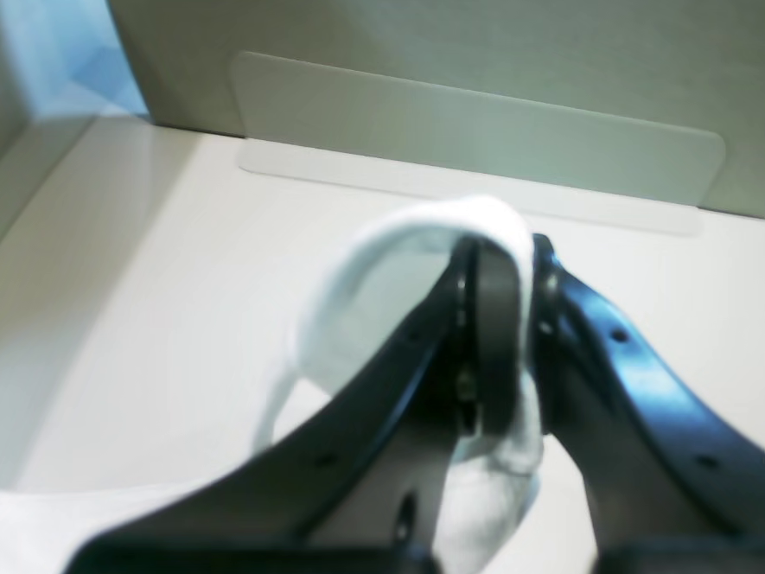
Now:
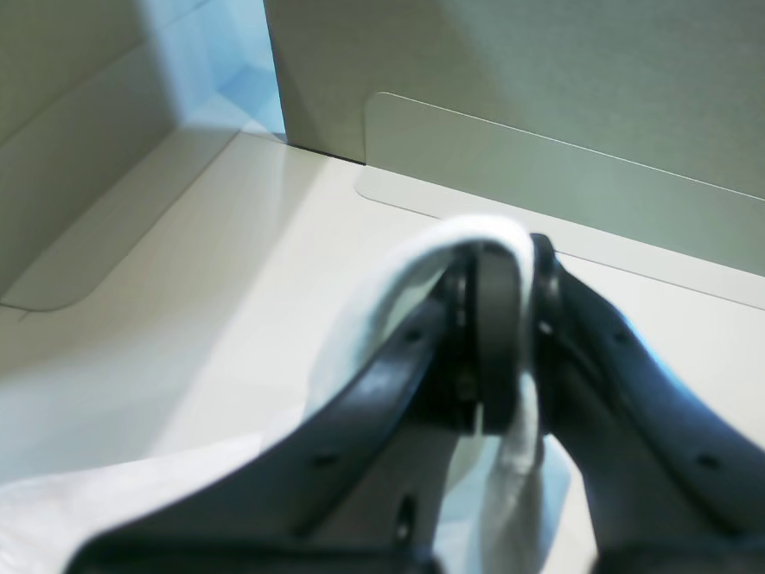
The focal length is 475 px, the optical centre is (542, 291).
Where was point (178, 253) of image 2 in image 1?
[39, 247]
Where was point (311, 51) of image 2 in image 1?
[154, 17]
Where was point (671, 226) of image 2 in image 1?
[569, 164]
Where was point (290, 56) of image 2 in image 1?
[133, 25]
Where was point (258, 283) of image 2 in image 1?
[134, 267]
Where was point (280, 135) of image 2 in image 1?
[143, 115]
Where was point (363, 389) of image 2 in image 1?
on the gripper
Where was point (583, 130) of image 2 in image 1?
[461, 73]
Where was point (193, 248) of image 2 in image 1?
[55, 240]
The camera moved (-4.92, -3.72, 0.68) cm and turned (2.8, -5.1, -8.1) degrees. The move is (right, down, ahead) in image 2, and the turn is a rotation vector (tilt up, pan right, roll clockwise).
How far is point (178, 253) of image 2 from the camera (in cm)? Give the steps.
Same point in image 1: (39, 247)
Lens distortion: too large to triangulate
Depth ≈ 39.9 cm
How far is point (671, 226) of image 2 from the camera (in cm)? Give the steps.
Same point in image 1: (569, 164)
Lens distortion: small
With the camera's turn undone = (569, 164) rotated by (-2.8, 5.1, 8.1) degrees = (627, 195)
Parallax in x = 627 − 671 = -44 px
Pixels from centre = 627 − 542 = 85 px
Depth = (focal length × move right − pixels from centre × move ahead) / parallax = (475 × (-4.92) − 85 × 0.68) / (-44) = (-2337 − 57.8) / (-44) = -2394.8 / (-44) = 54.4 cm
